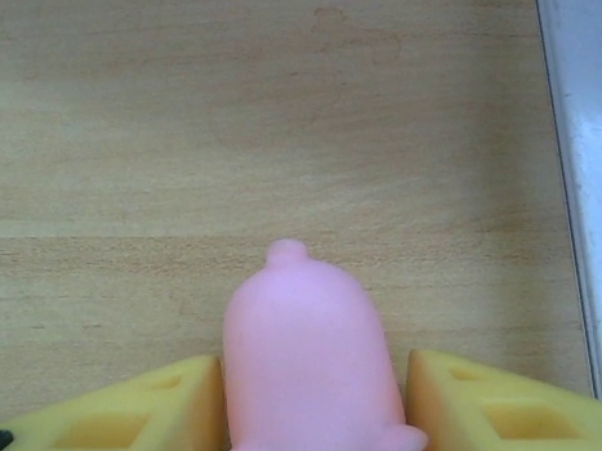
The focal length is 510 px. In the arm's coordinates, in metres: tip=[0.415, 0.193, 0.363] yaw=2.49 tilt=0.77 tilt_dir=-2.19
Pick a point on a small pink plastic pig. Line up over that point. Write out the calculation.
Small pink plastic pig: pixel (317, 425)
Where the gripper would land: (315, 375)
Error right in the image ~ 0.000 m
Error up in the image ~ -0.006 m
Image right, in the arm's axes = (cos(yaw), sin(yaw)) = (cos(2.49), sin(2.49)) = (-0.795, 0.606)
Image up, in the arm's axes = (-sin(yaw), cos(yaw)) = (-0.606, -0.795)
Move = error right * image right + error up * image up = 0.000 * (-0.795, 0.606) + (-0.006) * (-0.606, -0.795) = (0.004, 0.005) m
Goal = tip + move = (0.415, 0.193) + (0.004, 0.005) = (0.419, 0.198) m
Length of the move = sqrt(0.004**2 + 0.005**2) = 0.006 m
Lined up before moving (within 0.02 m)? 0.006 < 0.02, so yes
